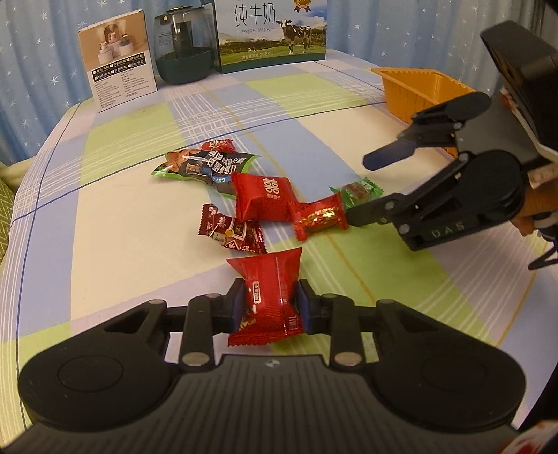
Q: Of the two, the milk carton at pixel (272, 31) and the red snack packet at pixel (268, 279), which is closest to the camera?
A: red snack packet
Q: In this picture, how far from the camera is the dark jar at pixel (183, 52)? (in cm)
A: 42.4
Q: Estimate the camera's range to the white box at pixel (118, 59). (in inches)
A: 14.2
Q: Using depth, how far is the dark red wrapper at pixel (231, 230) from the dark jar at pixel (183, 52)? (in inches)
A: 17.6
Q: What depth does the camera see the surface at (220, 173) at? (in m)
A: 0.230
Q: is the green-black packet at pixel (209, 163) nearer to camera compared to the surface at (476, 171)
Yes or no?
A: no
